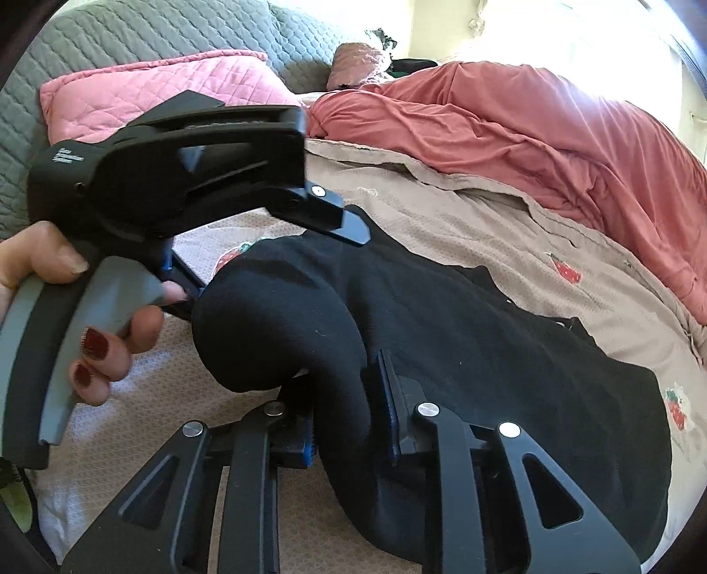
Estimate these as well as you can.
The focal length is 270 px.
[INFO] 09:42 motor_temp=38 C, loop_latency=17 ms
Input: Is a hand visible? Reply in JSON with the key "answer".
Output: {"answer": "yes"}
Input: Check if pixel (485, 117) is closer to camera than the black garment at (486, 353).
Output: No.
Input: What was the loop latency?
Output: The loop latency was 17 ms.
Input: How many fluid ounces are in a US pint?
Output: There are 16 US fluid ounces in a US pint.
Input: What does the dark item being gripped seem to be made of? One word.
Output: Fabric
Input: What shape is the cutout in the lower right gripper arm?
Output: Roughly triangular
